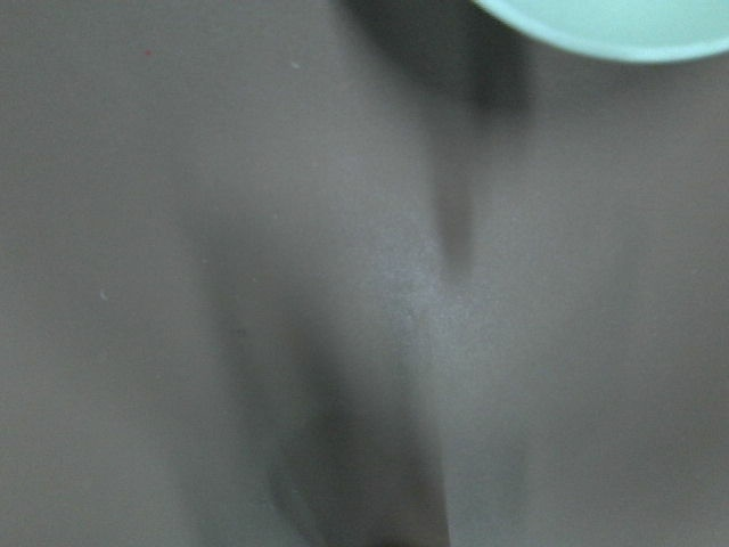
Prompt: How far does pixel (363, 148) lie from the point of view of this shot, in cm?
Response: 17.9 cm

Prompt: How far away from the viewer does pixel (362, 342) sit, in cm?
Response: 21.4 cm

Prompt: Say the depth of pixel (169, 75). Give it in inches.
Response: 6.5 in

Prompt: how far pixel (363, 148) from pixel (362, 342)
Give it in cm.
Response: 7.9 cm

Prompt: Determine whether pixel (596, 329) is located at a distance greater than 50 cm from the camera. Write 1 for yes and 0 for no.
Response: 0

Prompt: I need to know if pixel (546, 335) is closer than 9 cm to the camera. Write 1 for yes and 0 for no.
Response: 0

